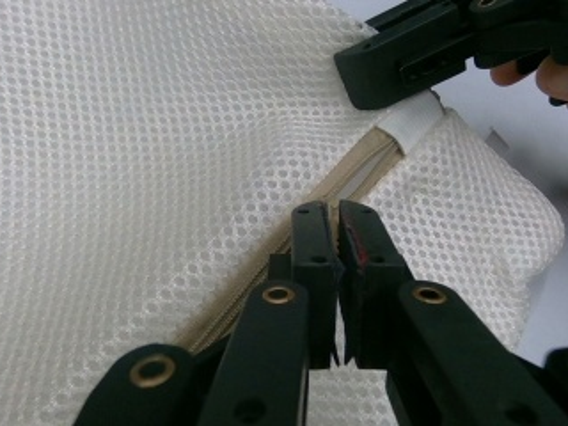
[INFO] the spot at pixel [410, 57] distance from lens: 12.8 cm
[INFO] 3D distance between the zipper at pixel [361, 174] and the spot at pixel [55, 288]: 9.8 cm
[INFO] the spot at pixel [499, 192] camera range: 14.4 cm
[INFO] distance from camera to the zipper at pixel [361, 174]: 11.8 cm
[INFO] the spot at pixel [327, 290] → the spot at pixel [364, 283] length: 0.7 cm
